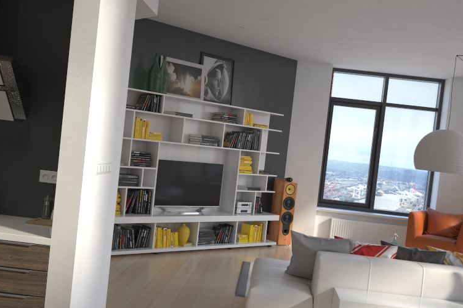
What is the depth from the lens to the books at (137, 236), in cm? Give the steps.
Edges: (136, 225), (136, 248)
Physical size parallel to the image plane ≈ 29.2 cm
Apparent size = 248 − 225 = 23 px
Focal length ≈ 550 px
Depth = focal length × physical size / apparent size = 550 × 29.2 / 23 = 698.3 cm
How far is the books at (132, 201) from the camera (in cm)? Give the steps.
Edges: (133, 189), (130, 213)
Physical size parallel to the image plane ≈ 29.7 cm
Apparent size = √((133 − 130)² + (213 − 189)²) = 24 px
Depth = focal length × physical size / apparent size = 550 × 29.7 / 24 = 680.6 cm
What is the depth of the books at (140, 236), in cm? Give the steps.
Edges: (141, 225), (137, 247)
Physical size parallel to the image plane ≈ 28.6 cm
Apparent size = √((141 − 137)² + (247 − 225)²) = 22 px
Depth = focal length × physical size / apparent size = 550 × 28.6 / 22 = 715.0 cm
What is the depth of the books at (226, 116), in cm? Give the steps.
Edges: (213, 115), (236, 116)
Physical size parallel to the image plane ≈ 33.6 cm
Apparent size = √((236 − 213)² + (116 − 115)²) = 23 px
Depth = focal length × physical size / apparent size = 550 × 33.6 / 23 = 803.5 cm
